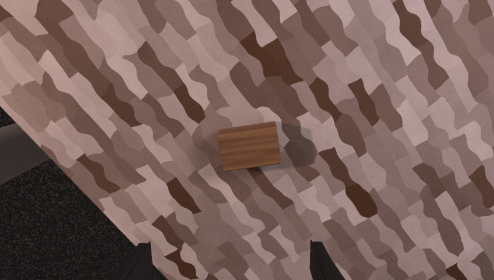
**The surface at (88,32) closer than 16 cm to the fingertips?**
nope

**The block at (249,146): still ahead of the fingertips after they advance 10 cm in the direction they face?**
yep

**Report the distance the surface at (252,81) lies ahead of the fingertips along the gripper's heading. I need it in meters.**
approximately 0.182 m

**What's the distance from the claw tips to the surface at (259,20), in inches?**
approximately 8.3 in

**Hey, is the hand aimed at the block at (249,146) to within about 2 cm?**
yep

